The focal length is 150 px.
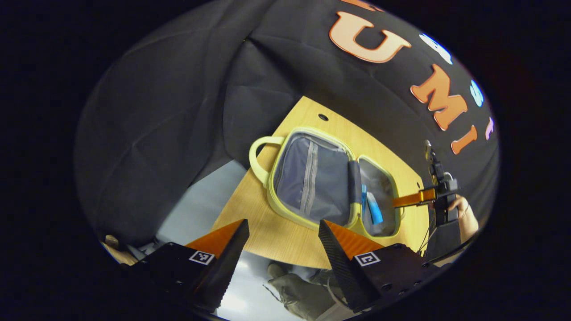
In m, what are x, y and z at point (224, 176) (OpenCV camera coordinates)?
(-0.501, 0.127, 1.106)

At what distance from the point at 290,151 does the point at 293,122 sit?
0.638ft

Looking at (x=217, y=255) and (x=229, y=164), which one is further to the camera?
(x=229, y=164)

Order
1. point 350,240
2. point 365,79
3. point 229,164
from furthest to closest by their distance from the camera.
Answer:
point 229,164, point 365,79, point 350,240

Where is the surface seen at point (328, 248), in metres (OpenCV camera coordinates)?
(0.041, 0.092, 0.110)

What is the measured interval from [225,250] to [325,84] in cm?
71.5

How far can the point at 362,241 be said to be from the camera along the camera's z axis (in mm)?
91

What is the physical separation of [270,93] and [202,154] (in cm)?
58.6

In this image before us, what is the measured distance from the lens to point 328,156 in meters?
0.42

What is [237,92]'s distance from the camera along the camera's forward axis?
0.63 meters

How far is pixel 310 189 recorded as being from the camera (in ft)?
1.08

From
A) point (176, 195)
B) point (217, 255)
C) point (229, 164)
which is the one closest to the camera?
point (217, 255)

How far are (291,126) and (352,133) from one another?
350mm

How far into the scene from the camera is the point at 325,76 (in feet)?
1.69

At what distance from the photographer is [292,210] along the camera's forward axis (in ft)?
0.90

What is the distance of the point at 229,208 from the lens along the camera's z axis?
0.26 metres

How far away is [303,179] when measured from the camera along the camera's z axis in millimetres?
340

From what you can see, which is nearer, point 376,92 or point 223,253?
point 223,253

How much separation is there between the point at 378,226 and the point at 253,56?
897 mm

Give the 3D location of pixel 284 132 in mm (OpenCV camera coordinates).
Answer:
(-2, -118, 463)

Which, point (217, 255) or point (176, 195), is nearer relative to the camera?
point (217, 255)

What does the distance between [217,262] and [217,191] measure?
43.04 inches

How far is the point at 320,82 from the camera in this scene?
21.79 inches
